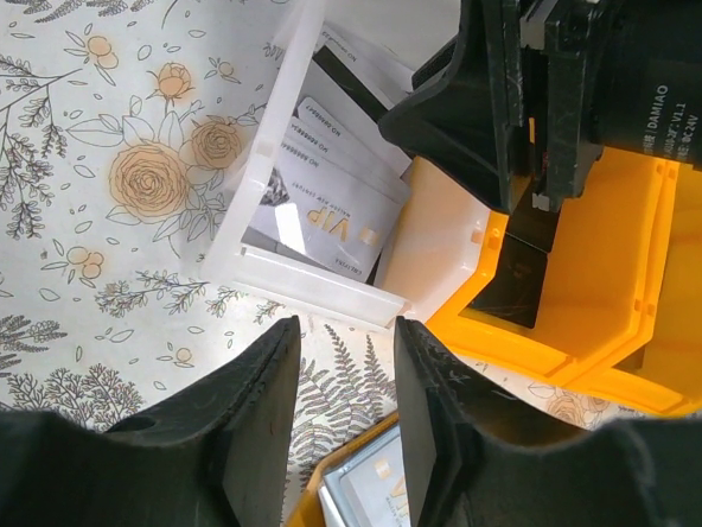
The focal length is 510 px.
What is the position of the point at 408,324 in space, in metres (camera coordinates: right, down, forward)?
(0.015, 0.016, 0.135)

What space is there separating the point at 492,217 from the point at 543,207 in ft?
0.158

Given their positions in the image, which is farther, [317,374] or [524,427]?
[317,374]

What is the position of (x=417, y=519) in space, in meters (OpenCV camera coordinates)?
(0.013, 0.048, 0.096)

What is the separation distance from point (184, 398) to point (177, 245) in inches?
7.78

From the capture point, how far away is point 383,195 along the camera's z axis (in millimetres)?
312

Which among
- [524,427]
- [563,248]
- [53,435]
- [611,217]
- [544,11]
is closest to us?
[53,435]

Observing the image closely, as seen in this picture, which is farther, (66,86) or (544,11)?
(66,86)

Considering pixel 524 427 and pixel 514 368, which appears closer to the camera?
pixel 524 427

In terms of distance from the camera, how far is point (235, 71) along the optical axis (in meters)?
0.287

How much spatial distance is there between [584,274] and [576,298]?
0.054ft

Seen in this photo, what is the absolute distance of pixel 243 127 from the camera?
28.8cm

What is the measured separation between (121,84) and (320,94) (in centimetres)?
10.8

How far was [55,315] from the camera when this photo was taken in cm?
24.6

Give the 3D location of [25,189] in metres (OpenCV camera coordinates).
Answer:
(-0.156, -0.035, 0.243)

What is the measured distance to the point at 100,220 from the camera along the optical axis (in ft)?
0.840

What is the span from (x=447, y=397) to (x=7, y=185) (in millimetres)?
244

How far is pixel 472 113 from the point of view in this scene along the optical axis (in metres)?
0.194

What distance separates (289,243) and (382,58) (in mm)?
133

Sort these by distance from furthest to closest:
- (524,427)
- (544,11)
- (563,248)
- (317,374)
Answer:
(563,248)
(317,374)
(544,11)
(524,427)

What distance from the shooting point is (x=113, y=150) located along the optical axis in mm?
260

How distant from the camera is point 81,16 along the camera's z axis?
257mm

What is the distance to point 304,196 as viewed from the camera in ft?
0.956
